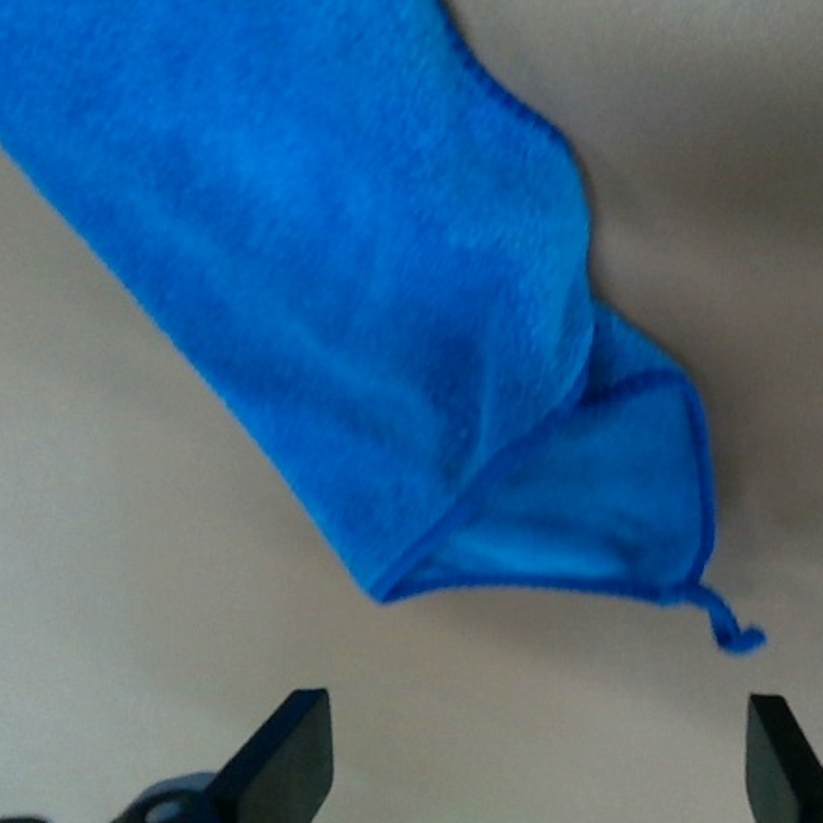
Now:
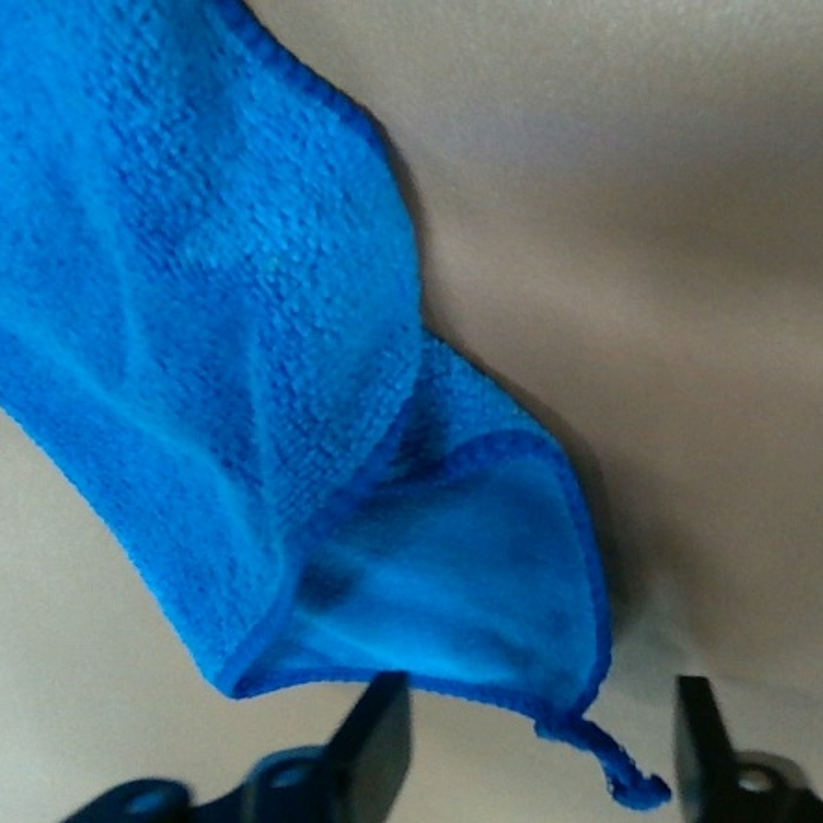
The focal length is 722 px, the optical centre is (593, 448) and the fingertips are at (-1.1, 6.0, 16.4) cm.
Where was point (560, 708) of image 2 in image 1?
[667, 587]
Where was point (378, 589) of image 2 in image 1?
[513, 505]
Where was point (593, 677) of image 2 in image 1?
[697, 559]
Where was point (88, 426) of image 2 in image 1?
[271, 377]
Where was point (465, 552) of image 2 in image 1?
[595, 469]
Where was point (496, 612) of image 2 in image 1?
[615, 516]
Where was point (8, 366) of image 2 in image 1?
[208, 329]
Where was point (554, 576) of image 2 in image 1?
[669, 484]
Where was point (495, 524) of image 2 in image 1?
[625, 444]
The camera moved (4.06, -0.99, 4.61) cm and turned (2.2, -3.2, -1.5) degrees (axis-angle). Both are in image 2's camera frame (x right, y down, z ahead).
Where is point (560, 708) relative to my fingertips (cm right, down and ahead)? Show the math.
Same point in image 1: (667, 587)
Lens distortion: small
Without the rotation = (667, 587) rotated by (-2.2, 3.2, 1.5) degrees = (705, 620)
Shift in x = 705 - 560 = 145 px
Pixels from centre = 705 - 593 = 112 px
Depth = (focal length * move right - pixels from centre * move ahead) / shift = (722 * 4.06 - 112 * 4.61) / 145 = (2931.32 - 516.32) / 145 = 2415 / 145 = 16.7 cm
Right of the camera = (x - centre x) * depth / focal length = (560 - 593) * 16.7 / 722 = -0.8 cm
Down from the camera = (y - centre y) * depth / focal length = (708 - 448) * 16.7 / 722 = 6.0 cm
Offset = (right, down, depth) - fingertips = (-0.8, 6.0, 16.7) - (-1.1, 6.0, 16.4) = (0.3, 0.0, 0.3) cm
Is that point where the fingertips would close? yes
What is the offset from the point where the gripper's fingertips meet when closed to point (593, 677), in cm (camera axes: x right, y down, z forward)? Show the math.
Same point in image 1: (697, 559)
Lens distortion: small
Without the rotation = (697, 559) rotated by (-2.2, 3.2, 1.5) degrees = (736, 592)
Shift in x = 736 - 593 = 143 px
Pixels from centre = 736 - 593 = 143 px
Depth = (focal length * move right - pixels from centre * move ahead) / shift = (722 * 4.06 - 143 * 4.61) / 143 = (2931.32 - 659.23) / 143 = 2272.09 / 143 = 15.9 cm
Right of the camera = (x - centre x) * depth / focal length = (593 - 593) * 15.9 / 722 = 0.0 cm
Down from the camera = (y - centre y) * depth / focal length = (677 - 448) * 15.9 / 722 = 5.0 cm
Offset = (right, down, depth) - fingertips = (0.0, 5.0, 15.9) - (-1.1, 6.0, 16.4) = (1.1, -1.0, -0.5) cm
Is that point where the fingertips would close? yes
